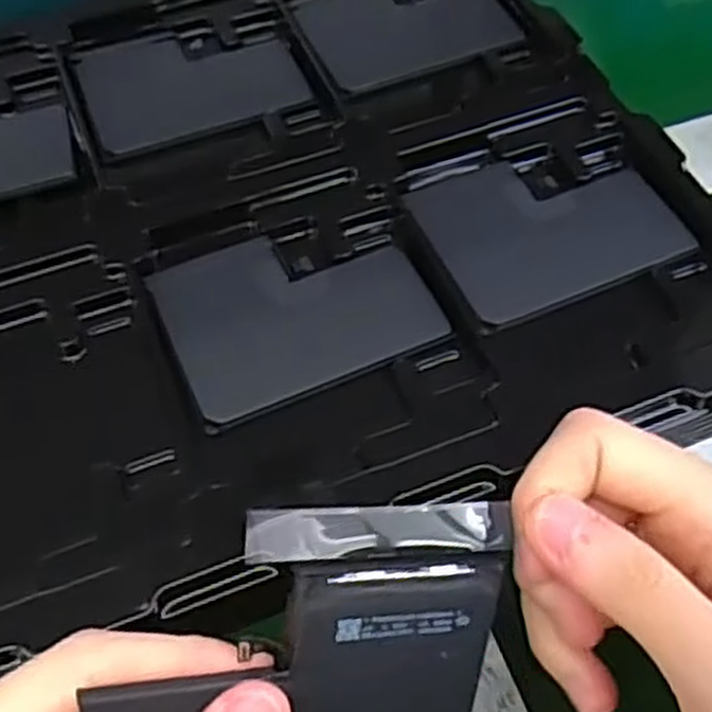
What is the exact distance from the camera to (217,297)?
301mm

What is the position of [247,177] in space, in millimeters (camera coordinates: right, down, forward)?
(-43, -70, 331)

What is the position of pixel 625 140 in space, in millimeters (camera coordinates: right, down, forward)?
(107, -86, 339)

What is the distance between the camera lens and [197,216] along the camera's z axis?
31.7 cm

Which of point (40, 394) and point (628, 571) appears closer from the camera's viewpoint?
point (628, 571)

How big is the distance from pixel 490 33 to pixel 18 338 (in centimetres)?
24.3

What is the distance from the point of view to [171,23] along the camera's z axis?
0.386 metres

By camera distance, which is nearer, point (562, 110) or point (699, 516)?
point (699, 516)

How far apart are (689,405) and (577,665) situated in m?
0.101

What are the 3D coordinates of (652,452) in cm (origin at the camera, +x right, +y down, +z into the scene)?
(6.8, 2.2, 19.7)

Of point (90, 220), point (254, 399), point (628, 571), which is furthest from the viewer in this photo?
point (90, 220)

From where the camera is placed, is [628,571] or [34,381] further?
[34,381]

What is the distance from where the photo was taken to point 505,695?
0.857ft

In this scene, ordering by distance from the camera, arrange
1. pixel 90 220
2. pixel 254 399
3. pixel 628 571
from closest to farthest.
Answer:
pixel 628 571, pixel 254 399, pixel 90 220

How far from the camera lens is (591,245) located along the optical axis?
0.313 m

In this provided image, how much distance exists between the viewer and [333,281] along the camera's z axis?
306 millimetres

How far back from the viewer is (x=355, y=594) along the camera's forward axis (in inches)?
7.20

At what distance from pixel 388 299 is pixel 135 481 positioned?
0.348 feet

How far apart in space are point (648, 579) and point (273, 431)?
0.132 metres

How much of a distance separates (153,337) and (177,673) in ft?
0.460

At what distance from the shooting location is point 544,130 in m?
0.341

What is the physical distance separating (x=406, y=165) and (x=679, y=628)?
0.205m

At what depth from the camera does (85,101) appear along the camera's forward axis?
1.167 feet
